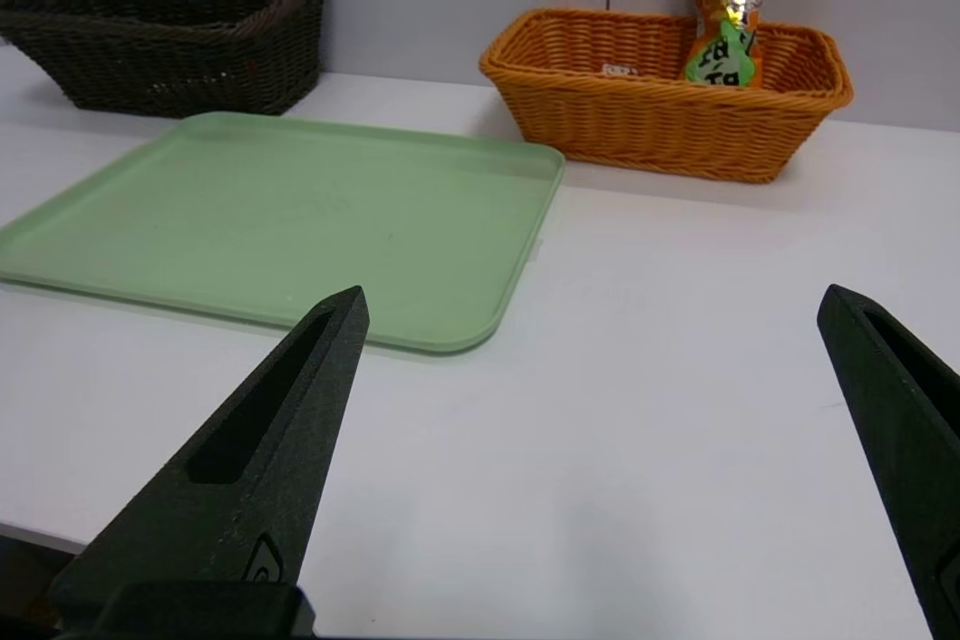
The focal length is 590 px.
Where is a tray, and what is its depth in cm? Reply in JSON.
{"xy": [259, 211], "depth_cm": 46.6}
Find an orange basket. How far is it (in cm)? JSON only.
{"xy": [646, 121], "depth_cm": 47.8}
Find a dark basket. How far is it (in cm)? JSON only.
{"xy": [150, 57], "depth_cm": 53.4}
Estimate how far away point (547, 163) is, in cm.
52.2
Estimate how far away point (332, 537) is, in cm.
26.5
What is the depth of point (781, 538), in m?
0.265
